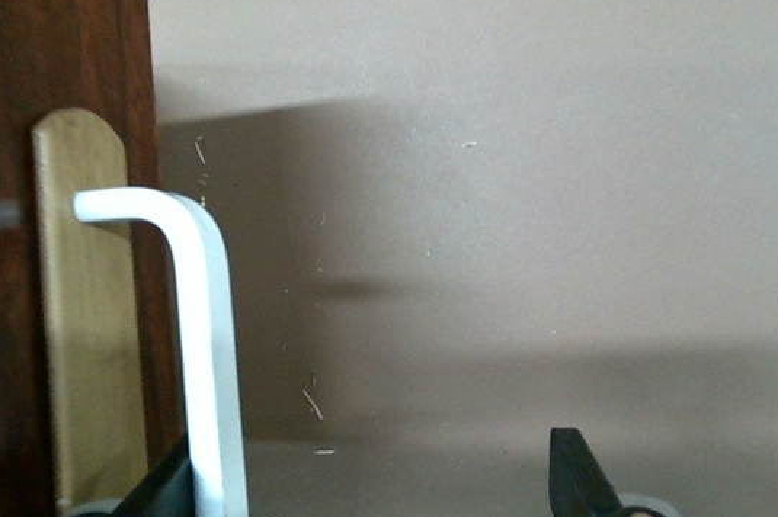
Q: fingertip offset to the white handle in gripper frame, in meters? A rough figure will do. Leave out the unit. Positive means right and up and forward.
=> [-0.04, 0.06, -0.03]
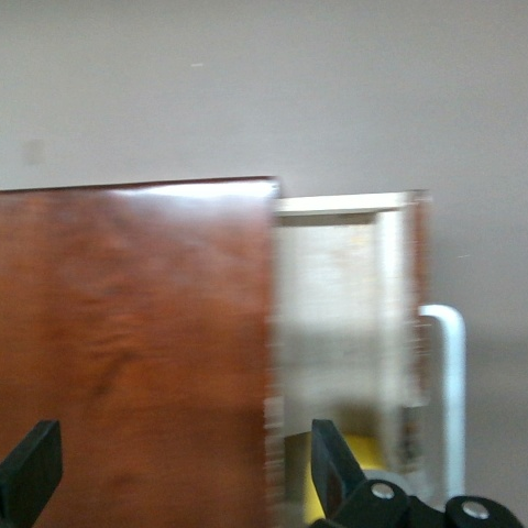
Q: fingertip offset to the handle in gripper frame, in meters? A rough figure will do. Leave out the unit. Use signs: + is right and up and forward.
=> [0.18, 0.01, 0.15]
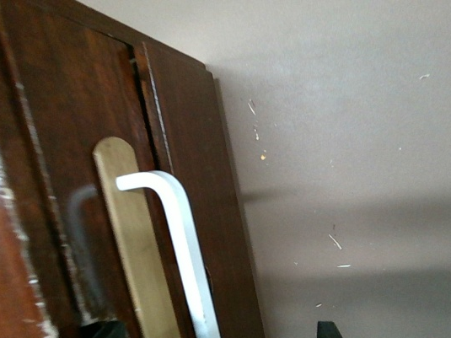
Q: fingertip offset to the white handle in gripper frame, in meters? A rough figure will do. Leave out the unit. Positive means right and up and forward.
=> [-0.03, 0.07, 0.00]
